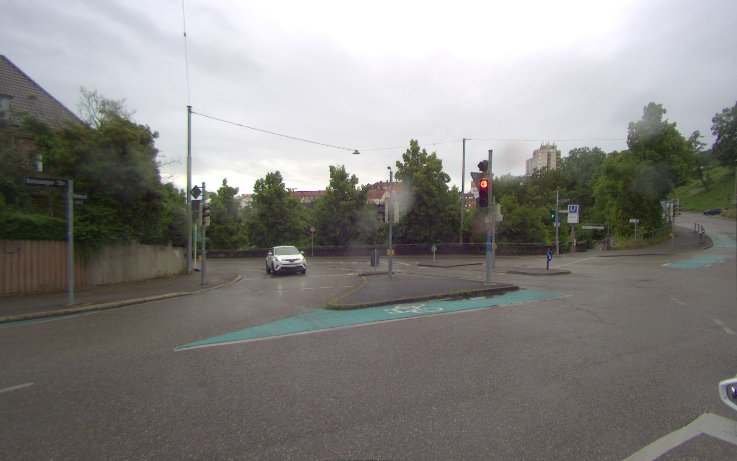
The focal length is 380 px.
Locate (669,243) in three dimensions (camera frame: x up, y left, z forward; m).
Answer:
(-0.69, -20.26, 25.67)

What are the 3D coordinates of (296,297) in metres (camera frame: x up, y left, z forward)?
(-1.66, 2.04, 10.23)

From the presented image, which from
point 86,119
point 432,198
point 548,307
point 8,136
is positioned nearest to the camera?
point 548,307

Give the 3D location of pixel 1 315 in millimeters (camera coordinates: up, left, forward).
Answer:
(-1588, 7457, 7614)

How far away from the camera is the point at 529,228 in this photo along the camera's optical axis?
2961 cm

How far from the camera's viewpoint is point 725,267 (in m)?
14.9

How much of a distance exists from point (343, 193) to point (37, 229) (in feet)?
97.3

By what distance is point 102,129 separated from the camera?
1227cm

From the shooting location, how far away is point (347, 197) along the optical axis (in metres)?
38.6

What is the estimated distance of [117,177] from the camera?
13457mm

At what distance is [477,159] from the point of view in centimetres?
1152

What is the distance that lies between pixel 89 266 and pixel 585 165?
87814mm

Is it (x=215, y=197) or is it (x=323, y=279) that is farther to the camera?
(x=215, y=197)

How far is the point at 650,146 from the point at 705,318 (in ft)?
108

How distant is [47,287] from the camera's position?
12.0 m

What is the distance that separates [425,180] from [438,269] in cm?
1652

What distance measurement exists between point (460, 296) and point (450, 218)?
23.7 m

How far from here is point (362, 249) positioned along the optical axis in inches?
1467

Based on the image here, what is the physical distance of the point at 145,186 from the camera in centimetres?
1528

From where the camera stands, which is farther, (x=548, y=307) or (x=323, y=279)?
(x=323, y=279)

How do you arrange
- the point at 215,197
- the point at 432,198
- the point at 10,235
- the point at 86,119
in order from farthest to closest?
the point at 215,197 → the point at 432,198 → the point at 86,119 → the point at 10,235

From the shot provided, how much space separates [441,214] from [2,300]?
93.8 ft

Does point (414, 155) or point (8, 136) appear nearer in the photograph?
point (8, 136)
